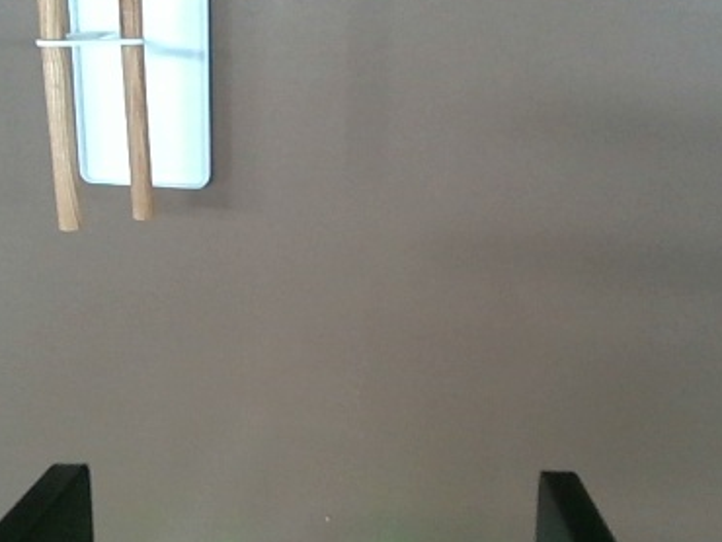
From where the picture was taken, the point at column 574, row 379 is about 656 mm away.
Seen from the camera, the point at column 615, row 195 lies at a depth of 600 mm.
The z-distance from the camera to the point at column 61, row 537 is 142 mm.
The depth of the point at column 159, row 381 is 676 mm.
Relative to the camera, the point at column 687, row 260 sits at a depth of 615 mm.
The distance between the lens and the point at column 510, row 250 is 619 mm.
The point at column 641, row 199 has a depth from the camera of 600 mm.
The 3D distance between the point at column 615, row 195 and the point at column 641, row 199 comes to 21 mm.
